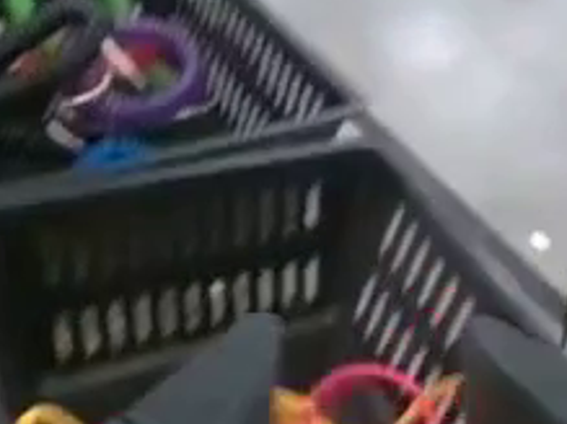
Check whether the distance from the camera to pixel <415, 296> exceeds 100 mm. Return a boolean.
true

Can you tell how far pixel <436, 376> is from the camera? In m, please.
0.204

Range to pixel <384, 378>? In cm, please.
21.2

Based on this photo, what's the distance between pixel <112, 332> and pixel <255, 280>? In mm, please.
40

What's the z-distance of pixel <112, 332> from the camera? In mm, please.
221

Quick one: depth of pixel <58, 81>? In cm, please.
28.7

